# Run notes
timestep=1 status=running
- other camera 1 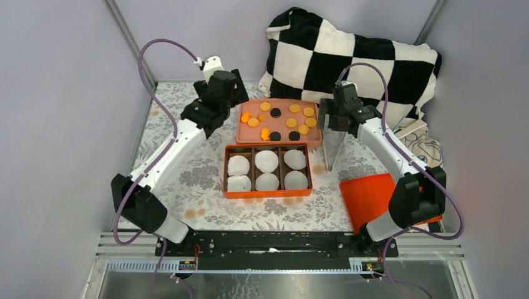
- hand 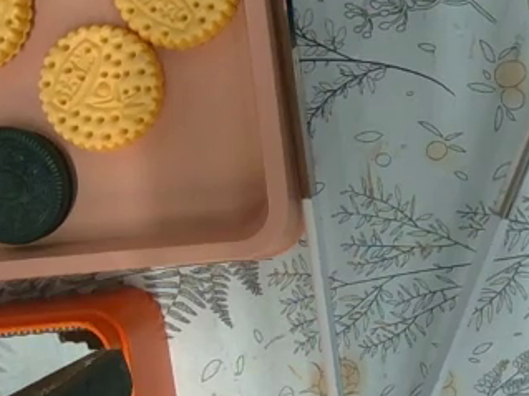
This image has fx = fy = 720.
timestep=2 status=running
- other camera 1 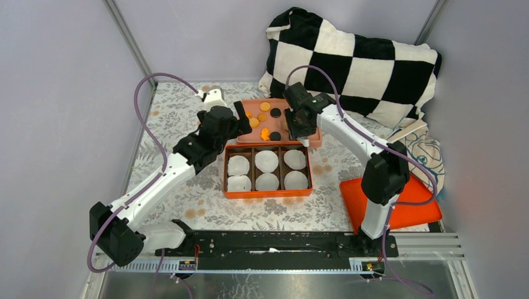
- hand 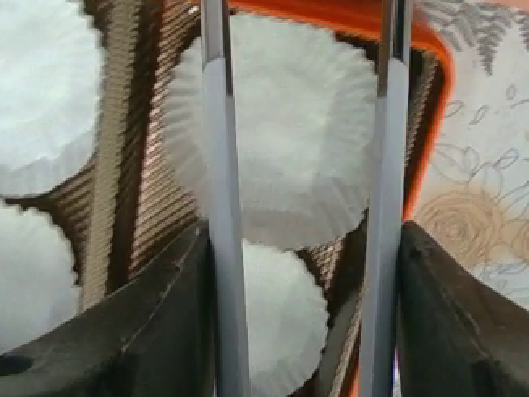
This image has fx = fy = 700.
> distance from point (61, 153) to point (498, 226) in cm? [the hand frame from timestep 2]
~18.7 centimeters
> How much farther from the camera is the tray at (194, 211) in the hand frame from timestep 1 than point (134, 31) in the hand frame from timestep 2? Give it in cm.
6.6 centimeters
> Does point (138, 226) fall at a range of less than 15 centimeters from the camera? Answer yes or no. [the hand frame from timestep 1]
No
